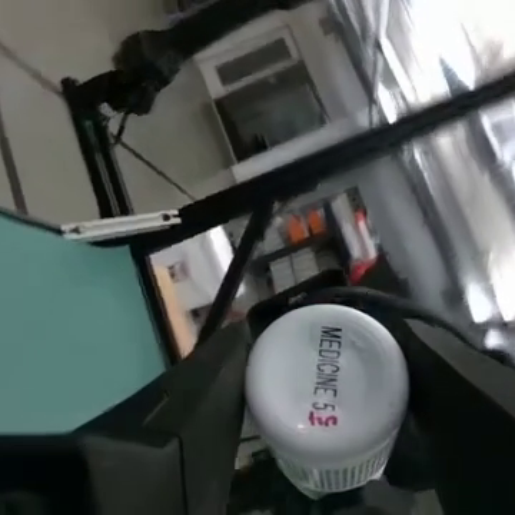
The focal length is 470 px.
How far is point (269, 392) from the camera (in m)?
0.093
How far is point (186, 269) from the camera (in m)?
2.412
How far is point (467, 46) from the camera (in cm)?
349.2
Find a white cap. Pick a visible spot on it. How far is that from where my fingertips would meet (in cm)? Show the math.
Where the fingertips would meet: pixel (320, 340), depth ~ 10.9 cm
White cap: pixel (326, 372), depth ~ 9.5 cm
Forward = object depth - fingertip depth = 9.5 - 10.9 = -1.4 cm
Right of the fingertips ~ 0.0 cm
Down from the fingertips ~ 0.4 cm
Straight-line distance = sqrt(forward**2 + right**2 + down**2) = sqrt((-1.4)**2 + 0.0**2 + 0.4**2) = 1.5 cm
